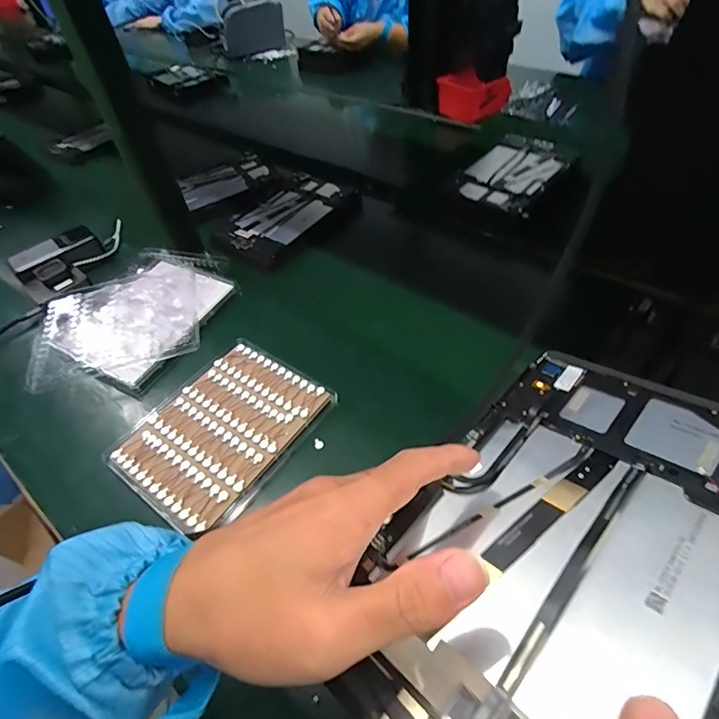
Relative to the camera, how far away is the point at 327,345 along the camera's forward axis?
1.969 feet

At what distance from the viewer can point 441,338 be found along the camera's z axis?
24.83 inches

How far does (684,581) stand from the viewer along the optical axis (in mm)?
193

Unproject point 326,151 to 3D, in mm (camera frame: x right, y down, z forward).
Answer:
(-128, -809, 1711)

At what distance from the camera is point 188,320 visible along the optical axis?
60.7cm

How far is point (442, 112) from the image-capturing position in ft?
3.414

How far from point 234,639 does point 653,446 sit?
231mm

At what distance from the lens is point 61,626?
0.184 meters

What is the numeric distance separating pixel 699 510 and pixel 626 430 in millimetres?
54

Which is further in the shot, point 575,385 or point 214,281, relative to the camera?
point 214,281

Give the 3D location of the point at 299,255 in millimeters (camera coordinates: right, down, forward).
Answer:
(-98, -169, 719)

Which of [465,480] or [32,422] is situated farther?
[32,422]

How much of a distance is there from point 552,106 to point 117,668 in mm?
1247

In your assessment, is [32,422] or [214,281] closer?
[32,422]

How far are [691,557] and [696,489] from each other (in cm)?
3.8

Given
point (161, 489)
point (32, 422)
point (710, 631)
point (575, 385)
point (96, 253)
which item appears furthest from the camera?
point (96, 253)

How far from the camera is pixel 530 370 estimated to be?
1.012 feet

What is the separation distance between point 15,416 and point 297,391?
35.4 cm

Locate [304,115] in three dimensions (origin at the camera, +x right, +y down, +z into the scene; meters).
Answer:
(-0.197, -0.883, 1.595)

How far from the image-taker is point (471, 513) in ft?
0.793

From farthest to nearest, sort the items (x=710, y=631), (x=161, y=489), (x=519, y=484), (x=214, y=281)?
(x=214, y=281), (x=161, y=489), (x=519, y=484), (x=710, y=631)

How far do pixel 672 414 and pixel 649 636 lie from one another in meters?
0.127

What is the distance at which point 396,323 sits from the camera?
62.2 cm
